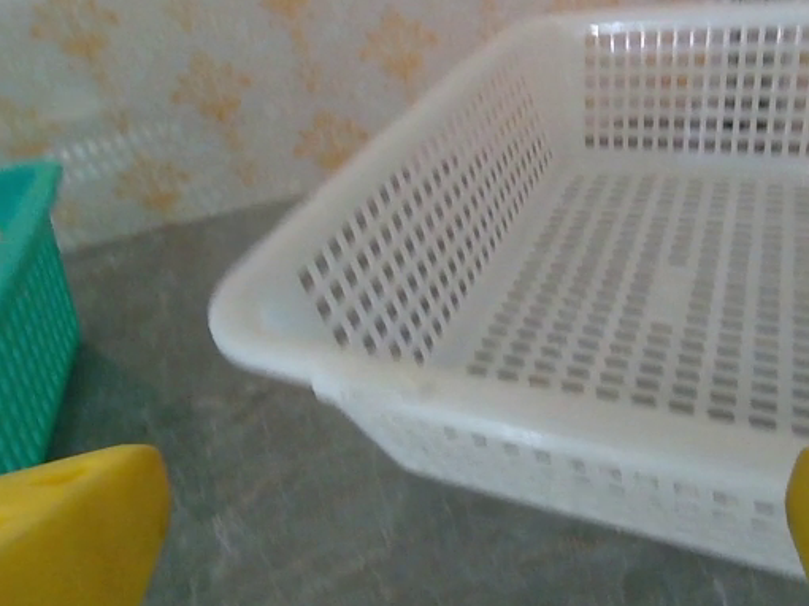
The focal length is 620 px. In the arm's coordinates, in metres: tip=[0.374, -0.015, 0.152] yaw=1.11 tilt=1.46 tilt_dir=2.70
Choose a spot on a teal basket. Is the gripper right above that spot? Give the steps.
Teal basket: at (19, 326)
Where the gripper would land: below the picture
Offset right in the picture ≈ -0.227 m
Offset up in the picture ≈ 0.160 m
Picture right, in the arm's axes = (cos(yaw), sin(yaw)) = (cos(1.11), sin(1.11)) = (0.445, 0.896)
Picture up, in the arm's axes = (-sin(yaw), cos(yaw)) = (-0.896, 0.445)
Move = offset right · picture right + offset up · picture up = -0.227 · (0.445, 0.896) + 0.160 · (-0.896, 0.445) = (-0.244, -0.132) m
Goal = tip + move = (0.374, -0.015) + (-0.244, -0.132) = (0.130, -0.147) m
Length of the move = √((-0.244)² + (-0.132)²) = 0.277 m
Lined up (within 0.02 m)? 0.277 ≥ 0.02, so no
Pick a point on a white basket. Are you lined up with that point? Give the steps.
White basket: at (657, 254)
Where the gripper would land: below the picture
Offset right in the picture ≈ 0.083 m
Offset up in the picture ≈ 0.234 m
Picture right, in the arm's axes = (cos(yaw), sin(yaw)) = (cos(1.11), sin(1.11)) = (0.445, 0.896)
Picture up, in the arm's axes = (-sin(yaw), cos(yaw)) = (-0.896, 0.445)
Move = offset right · picture right + offset up · picture up = 0.083 · (0.445, 0.896) + 0.234 · (-0.896, 0.445) = (-0.173, 0.178) m
Goal = tip + move = (0.374, -0.015) + (-0.173, 0.178) = (0.201, 0.163) m
Length of the move = √((-0.173)² + 0.178²) = 0.248 m
Lined up (within 0.02 m)? 0.248 ≥ 0.02, so no
